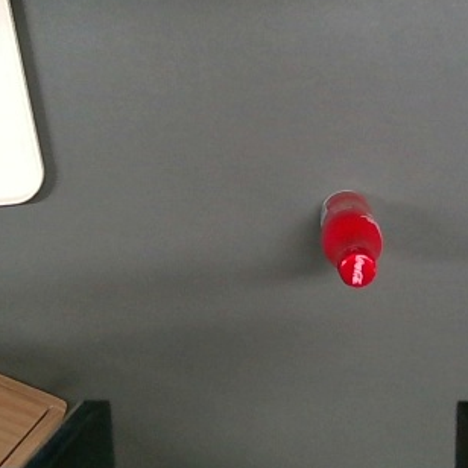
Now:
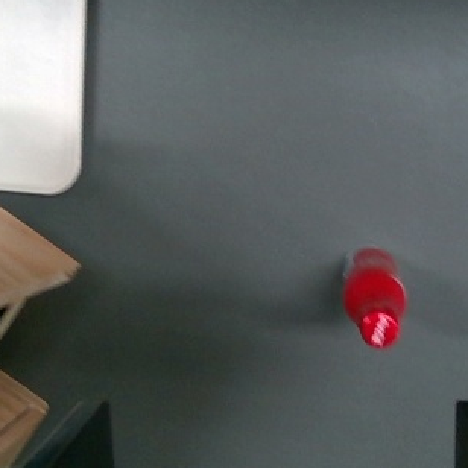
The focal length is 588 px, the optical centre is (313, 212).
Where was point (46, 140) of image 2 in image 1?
[4, 152]
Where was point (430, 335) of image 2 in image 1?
[415, 264]
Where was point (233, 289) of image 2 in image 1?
[217, 258]
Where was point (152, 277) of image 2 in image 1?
[138, 262]
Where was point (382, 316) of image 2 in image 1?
[358, 257]
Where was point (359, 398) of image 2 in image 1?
[359, 337]
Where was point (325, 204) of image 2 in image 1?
[290, 159]
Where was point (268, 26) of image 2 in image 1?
out of view
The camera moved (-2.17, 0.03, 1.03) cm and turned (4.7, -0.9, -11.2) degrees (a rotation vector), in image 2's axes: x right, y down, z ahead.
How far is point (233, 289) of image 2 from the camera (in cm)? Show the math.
Same point in image 1: (217, 258)
Lens distortion: small
Without the rotation = (217, 258) rotated by (-4.7, 0.9, 11.2) degrees = (214, 288)
Shift in x = 214 - 233 = -19 px
Pixels from centre = 214 - 313 = -99 px
Depth = (focal length · move right - pixels from centre · move ahead) / shift = (588 · (-2.17) - (-99) · 1.03) / (-19) = (-1275.96 - (-101.97)) / (-19) = -1173.99 / (-19) = 61.8 cm
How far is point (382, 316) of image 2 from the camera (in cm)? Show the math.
Same point in image 1: (358, 257)
Lens distortion: small
Without the rotation = (358, 257) rotated by (-4.7, 0.9, 11.2) degrees = (353, 315)
Shift in x = 353 - 382 = -29 px
Pixels from centre = 353 - 313 = 40 px
Depth = (focal length · move right - pixels from centre · move ahead) / shift = (588 · (-2.17) - 40 · 1.03) / (-29) = (-1275.96 - 41.2) / (-29) = -1317.16 / (-29) = 45.4 cm
